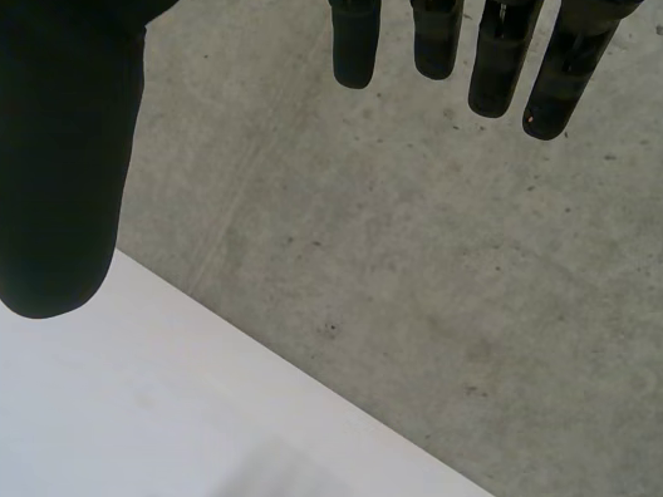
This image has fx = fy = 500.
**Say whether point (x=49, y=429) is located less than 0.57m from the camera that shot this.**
Yes

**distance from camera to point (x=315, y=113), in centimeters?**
About 67.0cm

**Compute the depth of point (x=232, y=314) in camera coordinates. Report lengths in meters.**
About 0.724m

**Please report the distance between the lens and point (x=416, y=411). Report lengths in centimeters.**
About 66.9cm

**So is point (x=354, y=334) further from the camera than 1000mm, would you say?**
No

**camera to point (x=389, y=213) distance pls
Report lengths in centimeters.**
About 65.6cm

